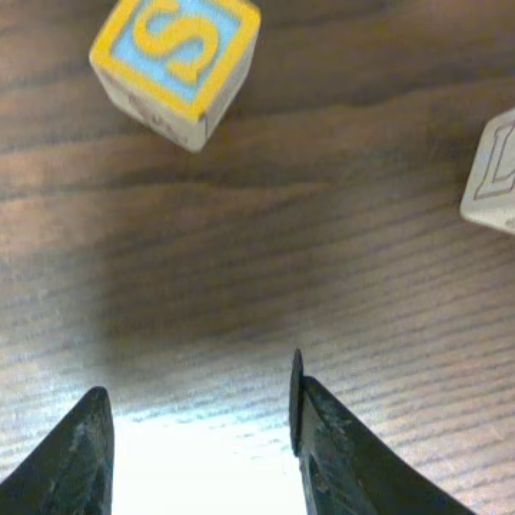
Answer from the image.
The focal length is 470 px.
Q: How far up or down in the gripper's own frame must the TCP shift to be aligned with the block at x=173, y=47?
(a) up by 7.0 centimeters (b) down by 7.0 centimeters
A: (a) up by 7.0 centimeters
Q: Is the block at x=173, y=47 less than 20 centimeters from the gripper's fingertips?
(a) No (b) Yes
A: (b) Yes
